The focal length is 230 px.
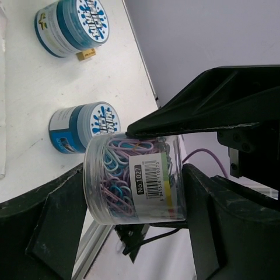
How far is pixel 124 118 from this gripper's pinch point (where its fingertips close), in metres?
0.315

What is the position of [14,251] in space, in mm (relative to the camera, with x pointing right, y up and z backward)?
(-36, -32, -65)

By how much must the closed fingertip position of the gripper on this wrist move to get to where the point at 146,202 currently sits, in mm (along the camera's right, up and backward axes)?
(6, -15, 26)

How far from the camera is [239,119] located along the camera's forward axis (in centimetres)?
11.5

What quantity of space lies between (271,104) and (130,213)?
9.2 centimetres

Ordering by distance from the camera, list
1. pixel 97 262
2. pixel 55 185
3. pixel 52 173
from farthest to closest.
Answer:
pixel 97 262
pixel 52 173
pixel 55 185

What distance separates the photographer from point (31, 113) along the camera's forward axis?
27.9 cm

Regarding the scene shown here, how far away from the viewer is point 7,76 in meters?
0.257

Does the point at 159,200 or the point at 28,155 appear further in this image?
the point at 28,155

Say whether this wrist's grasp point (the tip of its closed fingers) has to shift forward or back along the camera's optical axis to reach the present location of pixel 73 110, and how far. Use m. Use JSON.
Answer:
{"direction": "forward", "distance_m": 0.139}

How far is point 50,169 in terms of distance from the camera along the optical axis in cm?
29.8

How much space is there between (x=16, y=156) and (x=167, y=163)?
20.7 cm

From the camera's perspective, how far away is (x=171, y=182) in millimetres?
120

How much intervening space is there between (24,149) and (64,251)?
0.197 meters

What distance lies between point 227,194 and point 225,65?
1.729 ft

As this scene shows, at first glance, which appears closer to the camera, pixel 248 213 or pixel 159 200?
pixel 248 213

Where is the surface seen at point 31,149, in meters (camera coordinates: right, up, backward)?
(-0.130, -0.012, -0.275)

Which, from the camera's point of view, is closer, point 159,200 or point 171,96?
point 159,200

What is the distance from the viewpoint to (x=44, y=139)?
292mm

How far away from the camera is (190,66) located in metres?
0.579

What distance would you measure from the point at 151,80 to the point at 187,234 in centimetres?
50.0

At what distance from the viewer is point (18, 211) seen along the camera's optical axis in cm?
7.1

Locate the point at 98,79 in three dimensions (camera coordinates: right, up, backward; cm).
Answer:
(-7.0, 10.3, -39.4)

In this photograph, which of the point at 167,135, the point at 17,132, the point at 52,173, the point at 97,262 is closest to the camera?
the point at 167,135

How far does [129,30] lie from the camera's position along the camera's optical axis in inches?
19.43

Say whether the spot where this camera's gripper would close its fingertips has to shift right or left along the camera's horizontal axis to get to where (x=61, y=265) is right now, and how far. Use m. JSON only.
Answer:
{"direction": "left", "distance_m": 0.032}

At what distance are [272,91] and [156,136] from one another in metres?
0.062
